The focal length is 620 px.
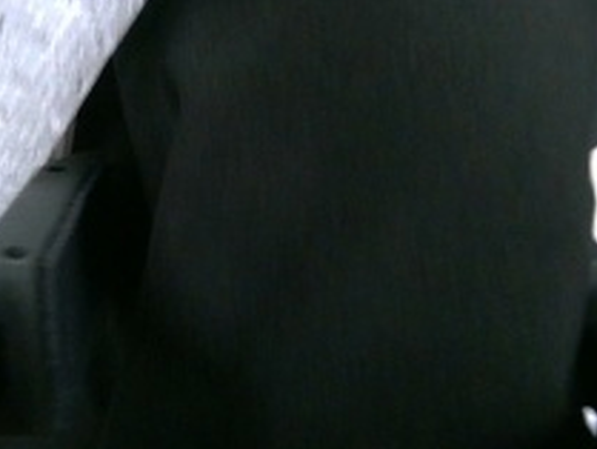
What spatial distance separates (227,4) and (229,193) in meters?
0.022

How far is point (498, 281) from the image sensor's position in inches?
2.82

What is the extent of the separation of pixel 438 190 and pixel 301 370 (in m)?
0.025

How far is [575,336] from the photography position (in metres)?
0.075

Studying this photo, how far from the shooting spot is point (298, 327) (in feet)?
0.231

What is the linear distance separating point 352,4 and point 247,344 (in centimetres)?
4.0

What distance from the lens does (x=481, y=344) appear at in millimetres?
71

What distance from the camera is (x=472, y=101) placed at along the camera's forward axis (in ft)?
0.235

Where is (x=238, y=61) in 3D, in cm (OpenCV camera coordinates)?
(-0.7, -1.9, 7.1)

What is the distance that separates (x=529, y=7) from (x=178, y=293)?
5.3cm

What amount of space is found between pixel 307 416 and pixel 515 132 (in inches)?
1.54

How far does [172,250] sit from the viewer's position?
0.074 meters

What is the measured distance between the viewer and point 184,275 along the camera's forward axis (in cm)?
7.3

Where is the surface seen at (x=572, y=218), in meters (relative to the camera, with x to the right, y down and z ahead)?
(0.031, -0.001, 0.074)

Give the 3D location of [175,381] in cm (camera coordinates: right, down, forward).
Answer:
(-1.5, 1.9, 7.3)

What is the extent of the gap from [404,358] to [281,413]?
15 millimetres

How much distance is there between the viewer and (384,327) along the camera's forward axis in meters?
0.070

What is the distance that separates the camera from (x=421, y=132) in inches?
2.79
